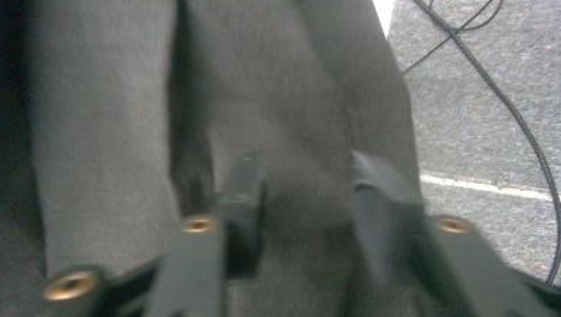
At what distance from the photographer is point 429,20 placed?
80.5 centimetres

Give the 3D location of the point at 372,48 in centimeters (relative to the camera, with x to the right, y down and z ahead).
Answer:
(5.6, -6.7, 18.3)

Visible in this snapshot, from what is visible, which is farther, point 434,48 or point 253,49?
point 434,48

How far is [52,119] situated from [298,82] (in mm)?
158

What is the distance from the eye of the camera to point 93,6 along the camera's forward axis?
190 millimetres

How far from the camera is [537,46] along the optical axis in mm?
759

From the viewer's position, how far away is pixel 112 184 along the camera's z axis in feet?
0.61

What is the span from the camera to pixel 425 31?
80.5 cm

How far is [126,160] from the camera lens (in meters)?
0.19

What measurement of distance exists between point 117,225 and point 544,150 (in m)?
0.94

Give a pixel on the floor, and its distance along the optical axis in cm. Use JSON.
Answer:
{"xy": [487, 94], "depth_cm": 77.2}

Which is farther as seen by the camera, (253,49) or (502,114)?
(502,114)

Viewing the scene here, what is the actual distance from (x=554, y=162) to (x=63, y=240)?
97.7 cm

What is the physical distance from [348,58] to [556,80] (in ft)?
2.85

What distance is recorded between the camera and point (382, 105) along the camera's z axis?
17.9 cm

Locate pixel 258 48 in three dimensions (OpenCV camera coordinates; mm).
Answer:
(-13, -67, 185)

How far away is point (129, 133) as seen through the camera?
0.19 meters
